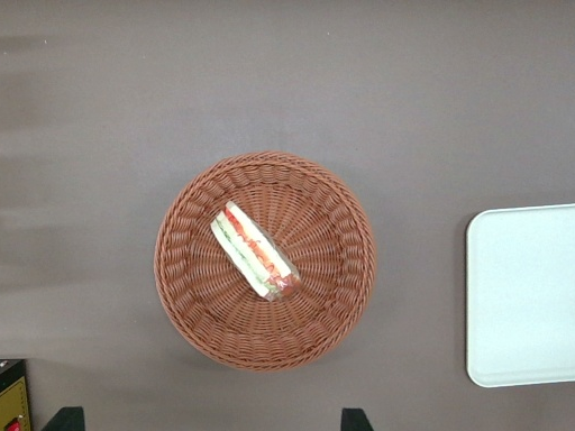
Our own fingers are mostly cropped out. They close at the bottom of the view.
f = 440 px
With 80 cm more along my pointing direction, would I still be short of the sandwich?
no
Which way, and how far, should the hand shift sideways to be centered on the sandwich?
right 2.1 cm
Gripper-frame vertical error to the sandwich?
up 1.9 cm
